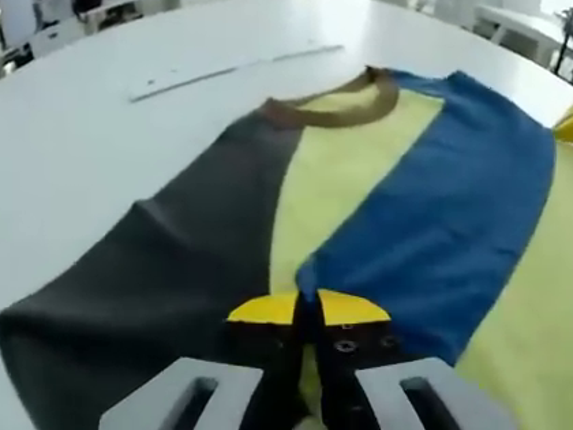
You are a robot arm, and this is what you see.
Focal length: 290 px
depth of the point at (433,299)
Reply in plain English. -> The camera is 12.3 centimeters from the point at (433,299).
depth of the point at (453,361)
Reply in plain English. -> The camera is 10.3 centimeters from the point at (453,361).
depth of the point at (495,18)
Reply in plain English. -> The camera is 125.3 centimeters from the point at (495,18).
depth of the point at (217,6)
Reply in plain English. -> The camera is 59.9 centimeters from the point at (217,6).
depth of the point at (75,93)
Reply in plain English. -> The camera is 29.9 centimeters from the point at (75,93).
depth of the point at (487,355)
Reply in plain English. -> The camera is 10.2 centimeters from the point at (487,355).
